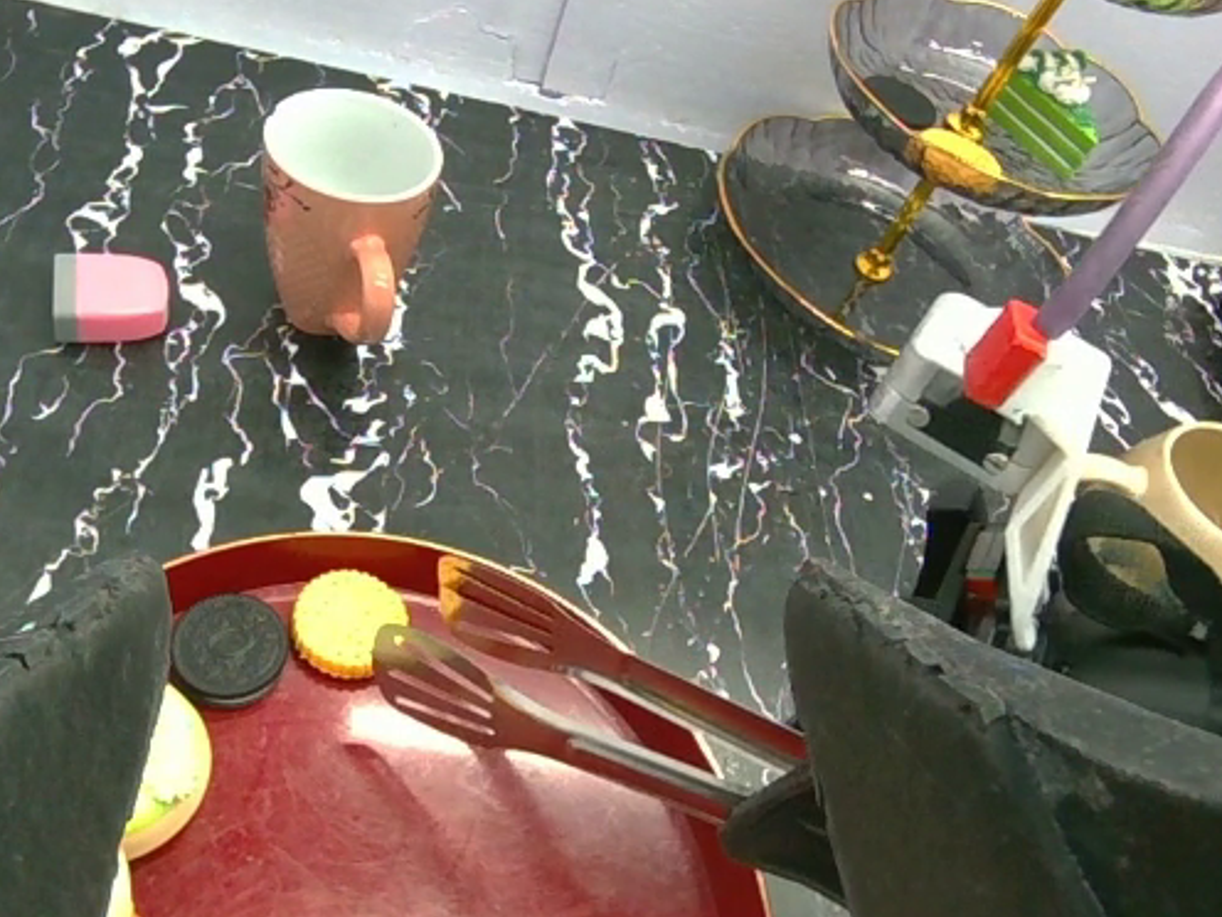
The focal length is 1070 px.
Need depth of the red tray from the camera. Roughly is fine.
39 centimetres
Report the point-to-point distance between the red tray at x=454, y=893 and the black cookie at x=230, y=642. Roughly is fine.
13 centimetres
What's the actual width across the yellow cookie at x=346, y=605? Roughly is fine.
4 centimetres
